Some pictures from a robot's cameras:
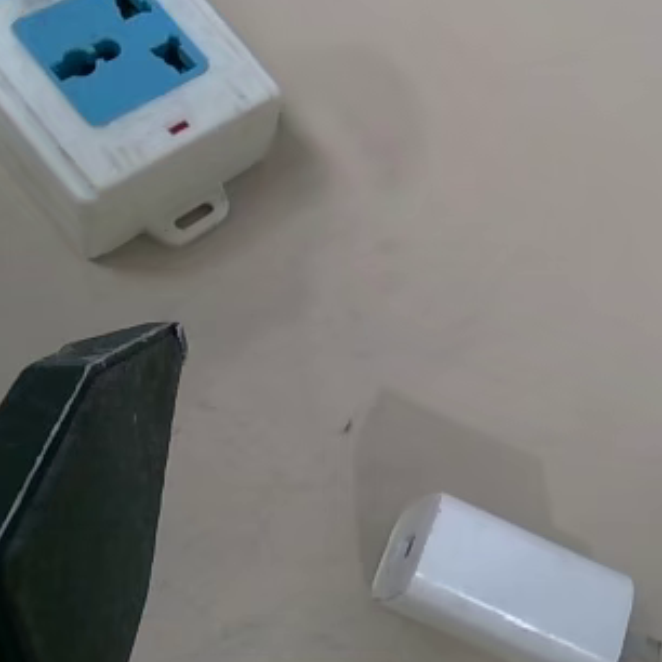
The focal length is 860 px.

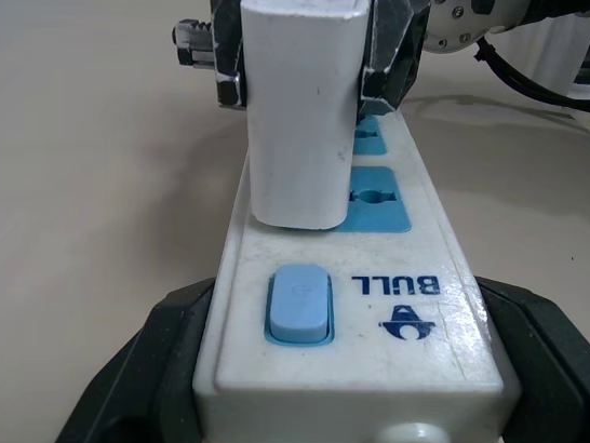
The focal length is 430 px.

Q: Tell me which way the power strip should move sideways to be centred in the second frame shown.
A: Left
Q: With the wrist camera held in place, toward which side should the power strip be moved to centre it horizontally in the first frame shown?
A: Right
